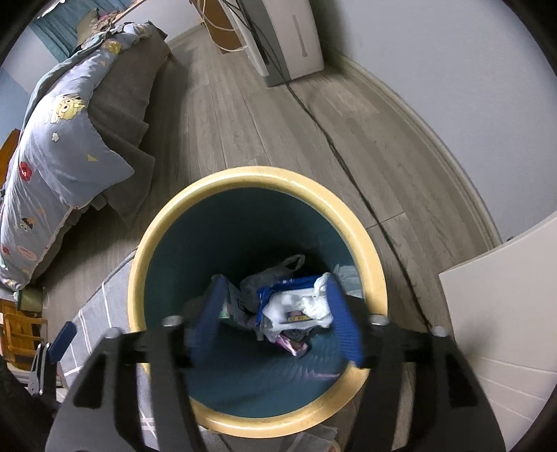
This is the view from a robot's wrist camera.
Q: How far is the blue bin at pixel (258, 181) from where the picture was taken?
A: ~19.9 centimetres.
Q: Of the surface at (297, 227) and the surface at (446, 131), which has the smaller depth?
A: The surface at (297, 227).
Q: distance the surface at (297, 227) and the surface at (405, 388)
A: ~39.5 centimetres.
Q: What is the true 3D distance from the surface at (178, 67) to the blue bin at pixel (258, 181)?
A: ~160.0 centimetres.
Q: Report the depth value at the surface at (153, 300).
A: ~21.4 centimetres.
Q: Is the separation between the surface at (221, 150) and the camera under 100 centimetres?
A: Yes.
